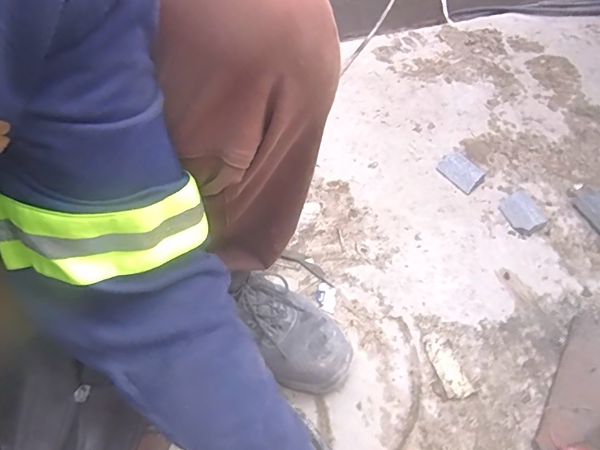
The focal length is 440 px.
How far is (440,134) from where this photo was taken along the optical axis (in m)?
0.869

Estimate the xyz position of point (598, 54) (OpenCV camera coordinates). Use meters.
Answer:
(0.701, -0.402, 0.989)

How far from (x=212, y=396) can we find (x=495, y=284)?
1.626 feet

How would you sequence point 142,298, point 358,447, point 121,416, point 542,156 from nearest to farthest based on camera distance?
point 142,298
point 121,416
point 358,447
point 542,156

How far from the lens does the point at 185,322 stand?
0.313 m

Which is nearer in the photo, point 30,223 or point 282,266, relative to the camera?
point 30,223

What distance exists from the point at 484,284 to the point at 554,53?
68.7 cm

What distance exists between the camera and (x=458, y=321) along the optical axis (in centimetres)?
62.8

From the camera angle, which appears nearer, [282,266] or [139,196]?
[139,196]

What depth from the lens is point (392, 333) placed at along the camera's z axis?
2.046 feet

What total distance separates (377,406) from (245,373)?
0.981ft

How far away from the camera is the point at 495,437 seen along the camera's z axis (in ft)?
1.742

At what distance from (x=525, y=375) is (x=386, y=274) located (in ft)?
0.774

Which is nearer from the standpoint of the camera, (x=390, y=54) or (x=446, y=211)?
(x=446, y=211)

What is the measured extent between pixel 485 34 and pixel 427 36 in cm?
14.3

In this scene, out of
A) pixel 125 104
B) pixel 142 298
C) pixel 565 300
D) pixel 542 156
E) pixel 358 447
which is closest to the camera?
pixel 125 104

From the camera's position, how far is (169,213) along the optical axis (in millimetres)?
277

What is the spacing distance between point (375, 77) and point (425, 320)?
0.609m

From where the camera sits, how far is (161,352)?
307 mm

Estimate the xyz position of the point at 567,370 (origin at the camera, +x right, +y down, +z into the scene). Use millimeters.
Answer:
(357, 194, 564)

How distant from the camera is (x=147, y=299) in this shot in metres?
0.311

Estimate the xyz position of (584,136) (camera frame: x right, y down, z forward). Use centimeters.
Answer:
(55.8, -17.3, 82.8)

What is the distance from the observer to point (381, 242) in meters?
0.721
